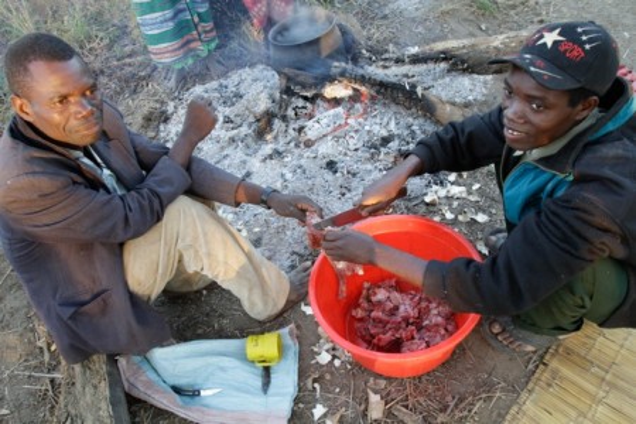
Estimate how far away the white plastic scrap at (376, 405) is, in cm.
240.6
